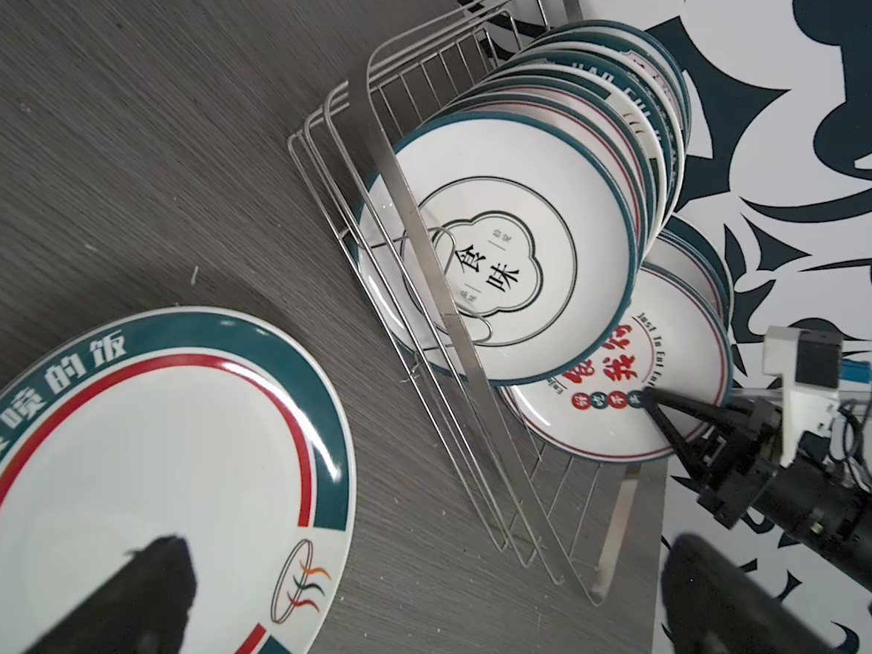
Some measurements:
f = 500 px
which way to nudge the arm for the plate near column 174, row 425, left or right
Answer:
Left
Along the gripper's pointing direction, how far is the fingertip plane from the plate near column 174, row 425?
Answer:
About 126 mm
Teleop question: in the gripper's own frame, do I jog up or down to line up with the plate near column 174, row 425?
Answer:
Down
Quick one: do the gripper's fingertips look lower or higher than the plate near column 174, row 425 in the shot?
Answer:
Lower
